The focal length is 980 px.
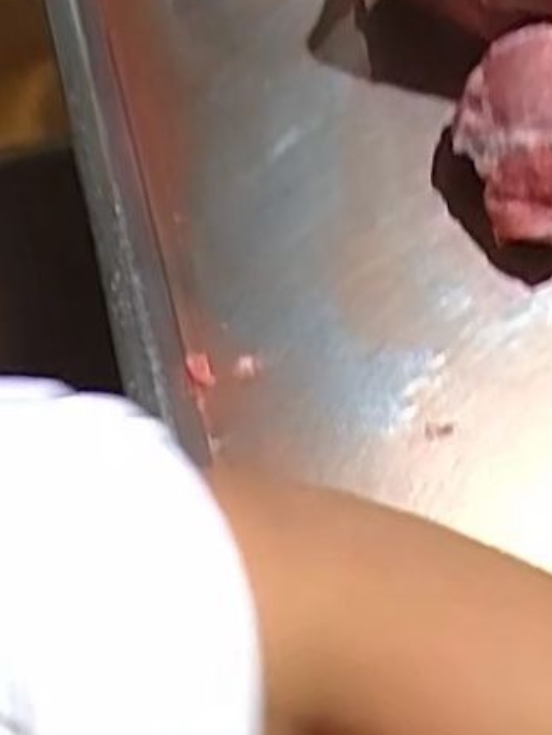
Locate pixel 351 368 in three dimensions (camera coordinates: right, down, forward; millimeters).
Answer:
(51, 2, 657)

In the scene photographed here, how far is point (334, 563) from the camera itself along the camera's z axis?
197 millimetres

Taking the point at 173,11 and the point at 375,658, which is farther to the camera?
the point at 173,11

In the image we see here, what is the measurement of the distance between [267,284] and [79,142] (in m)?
0.184

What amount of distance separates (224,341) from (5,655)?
517 millimetres

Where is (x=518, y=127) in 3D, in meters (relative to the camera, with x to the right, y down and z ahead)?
(0.161, -0.155, 0.662)

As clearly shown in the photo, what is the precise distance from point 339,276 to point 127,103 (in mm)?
224

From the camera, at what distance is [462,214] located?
27.75 inches

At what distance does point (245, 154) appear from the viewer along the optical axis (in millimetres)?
758

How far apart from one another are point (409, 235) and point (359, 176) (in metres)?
0.065

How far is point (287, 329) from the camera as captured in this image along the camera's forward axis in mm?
681

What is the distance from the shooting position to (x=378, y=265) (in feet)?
2.280

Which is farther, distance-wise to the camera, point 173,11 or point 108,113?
point 173,11

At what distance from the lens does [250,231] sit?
0.730 metres

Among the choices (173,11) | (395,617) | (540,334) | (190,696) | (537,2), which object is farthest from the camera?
(173,11)

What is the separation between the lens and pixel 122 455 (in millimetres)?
193

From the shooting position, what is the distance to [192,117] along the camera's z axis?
79.1cm

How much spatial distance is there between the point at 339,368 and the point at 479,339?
0.096m

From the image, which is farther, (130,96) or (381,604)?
(130,96)

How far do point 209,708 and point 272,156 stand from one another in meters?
0.622

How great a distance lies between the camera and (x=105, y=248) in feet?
2.349

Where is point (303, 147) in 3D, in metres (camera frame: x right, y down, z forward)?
(0.022, -0.158, 0.754)

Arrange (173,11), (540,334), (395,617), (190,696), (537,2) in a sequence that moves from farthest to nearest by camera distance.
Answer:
1. (173,11)
2. (537,2)
3. (540,334)
4. (395,617)
5. (190,696)
